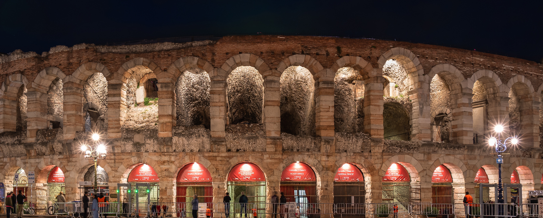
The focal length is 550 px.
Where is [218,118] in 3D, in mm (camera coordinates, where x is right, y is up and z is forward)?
(-2337, -403, 24093)

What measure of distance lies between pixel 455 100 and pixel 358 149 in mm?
5966

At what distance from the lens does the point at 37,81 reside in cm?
2671

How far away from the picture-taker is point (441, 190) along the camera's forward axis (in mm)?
26293

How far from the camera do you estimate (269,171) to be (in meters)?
24.0

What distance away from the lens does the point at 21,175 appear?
28.8 metres

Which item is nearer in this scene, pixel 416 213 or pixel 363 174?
pixel 416 213

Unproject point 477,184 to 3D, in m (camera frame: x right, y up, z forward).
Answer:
(10.04, -3.67, 26.89)

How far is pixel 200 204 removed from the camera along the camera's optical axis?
24.0 meters

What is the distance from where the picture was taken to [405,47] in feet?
85.0

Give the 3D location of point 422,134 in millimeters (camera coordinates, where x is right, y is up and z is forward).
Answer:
(7006, -1192, 25609)

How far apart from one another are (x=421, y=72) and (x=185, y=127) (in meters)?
11.3

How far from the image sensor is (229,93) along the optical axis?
1044 inches

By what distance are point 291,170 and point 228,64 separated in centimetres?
553

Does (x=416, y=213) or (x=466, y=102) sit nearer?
(x=416, y=213)

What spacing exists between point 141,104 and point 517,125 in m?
19.7

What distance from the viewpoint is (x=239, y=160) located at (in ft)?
79.1

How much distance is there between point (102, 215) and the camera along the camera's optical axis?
22.4 meters

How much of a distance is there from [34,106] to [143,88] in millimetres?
5533

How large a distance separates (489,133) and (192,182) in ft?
49.3
